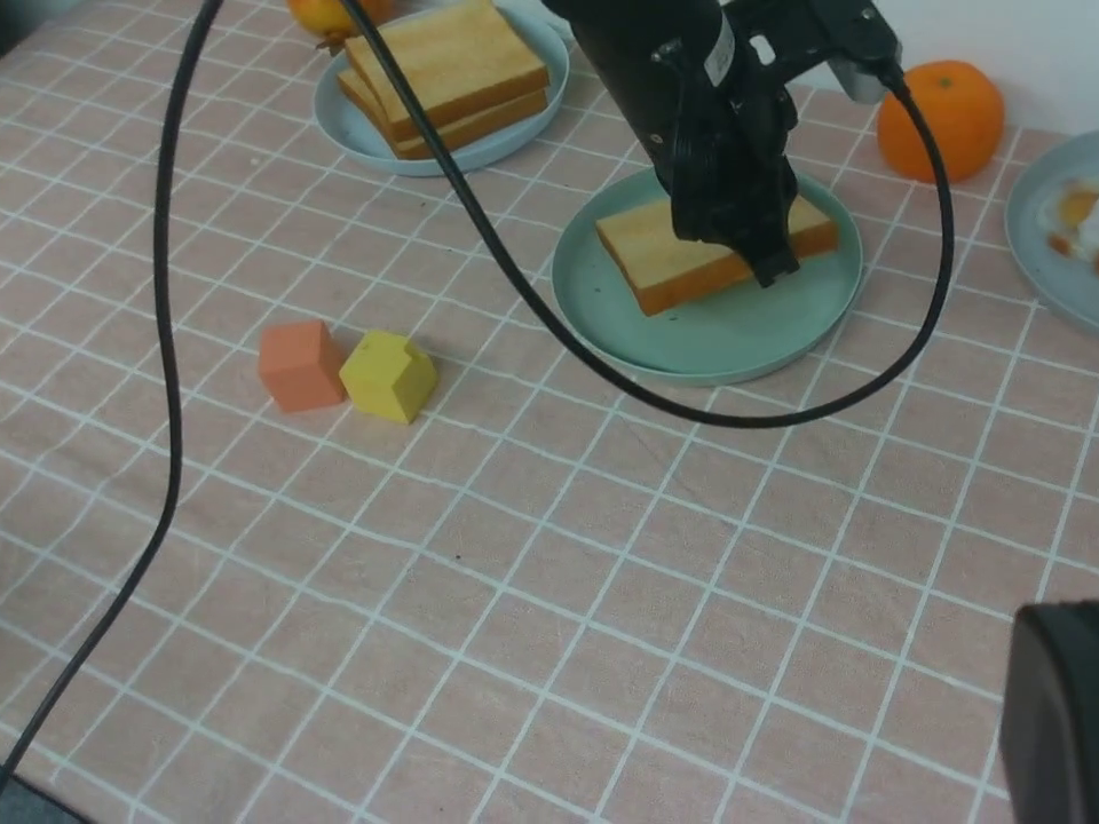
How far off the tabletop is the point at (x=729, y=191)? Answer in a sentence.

The point at (x=729, y=191) is 0.137 m above the tabletop.

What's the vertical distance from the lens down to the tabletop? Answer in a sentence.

The camera is 0.450 m above the tabletop.

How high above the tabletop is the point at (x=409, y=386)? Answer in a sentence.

Relative to the tabletop, the height of the point at (x=409, y=386) is 0.024 m.

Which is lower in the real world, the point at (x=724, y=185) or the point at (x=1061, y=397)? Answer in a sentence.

The one that's lower is the point at (x=1061, y=397).

